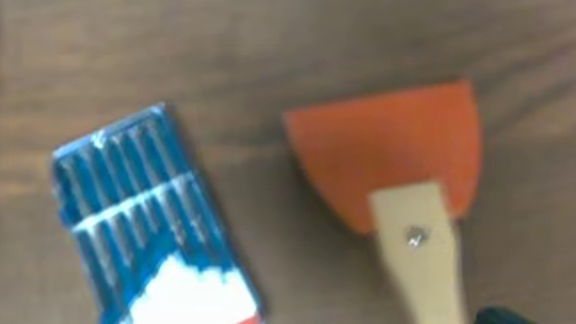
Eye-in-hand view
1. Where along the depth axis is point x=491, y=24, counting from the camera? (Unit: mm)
344 mm
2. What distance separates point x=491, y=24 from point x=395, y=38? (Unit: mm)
53 mm
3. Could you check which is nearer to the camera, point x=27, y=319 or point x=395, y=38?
point x=27, y=319
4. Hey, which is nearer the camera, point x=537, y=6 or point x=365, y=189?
point x=365, y=189
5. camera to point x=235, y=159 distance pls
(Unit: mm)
312 mm
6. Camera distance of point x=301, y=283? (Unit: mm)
288 mm
